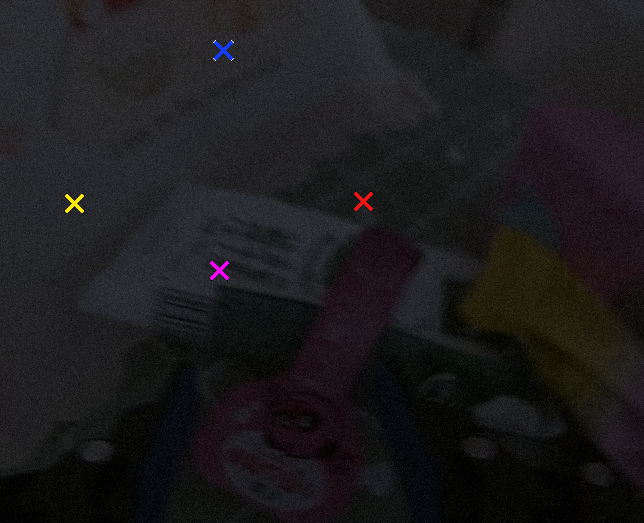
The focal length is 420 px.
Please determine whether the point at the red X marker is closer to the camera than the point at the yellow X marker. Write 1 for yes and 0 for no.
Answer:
0
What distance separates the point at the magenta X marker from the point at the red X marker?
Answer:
11.5cm
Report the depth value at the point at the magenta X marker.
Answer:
13.5cm
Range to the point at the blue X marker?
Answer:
19.3cm
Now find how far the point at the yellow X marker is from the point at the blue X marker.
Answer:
10.9cm
